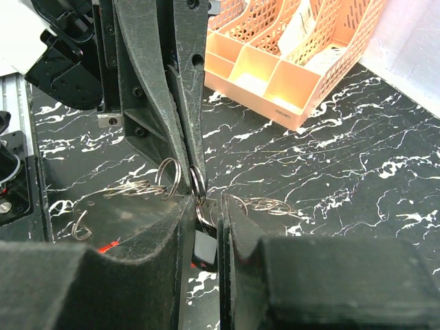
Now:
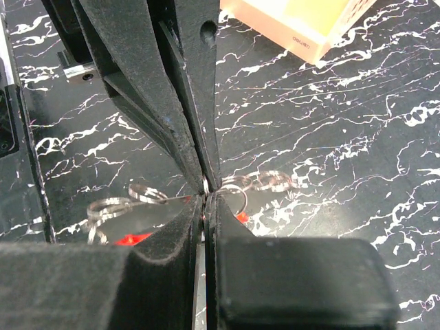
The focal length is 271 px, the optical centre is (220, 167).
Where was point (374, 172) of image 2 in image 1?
[358, 219]
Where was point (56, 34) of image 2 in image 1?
[75, 113]
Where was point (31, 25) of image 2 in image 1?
[53, 106]
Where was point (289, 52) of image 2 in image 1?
[273, 122]
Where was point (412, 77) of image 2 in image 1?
[378, 138]
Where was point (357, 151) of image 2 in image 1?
[341, 201]
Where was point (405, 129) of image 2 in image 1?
[379, 181]
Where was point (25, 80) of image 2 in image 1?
[44, 151]
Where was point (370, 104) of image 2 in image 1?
[346, 161]
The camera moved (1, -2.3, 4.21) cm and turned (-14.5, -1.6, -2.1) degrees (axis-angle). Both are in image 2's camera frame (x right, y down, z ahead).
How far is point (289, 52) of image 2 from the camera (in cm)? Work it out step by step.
Match in image 1: (273, 122)
Lens distortion: small
Without the rotation = (273, 122) rotated by (14.5, 1.6, 2.1) degrees = (289, 49)
Parallax in y = 49 - 52 = -3 px, too small to triangulate
Depth: about 43.6 cm
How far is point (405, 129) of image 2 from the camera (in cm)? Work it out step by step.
Match in image 1: (379, 181)
Lens distortion: small
Without the rotation = (379, 181) rotated by (14.5, 1.6, 2.1) degrees = (393, 118)
Parallax in x = 393 - 405 = -12 px
Pixels from centre = 393 - 220 = 173 px
Depth = (focal length * move right - pixels from centre * move ahead) / parallax = (271 * 1 - 173 * 4.21) / (-12) = (271 - 728.33) / (-12) = -457.33 / (-12) = 38.1 cm
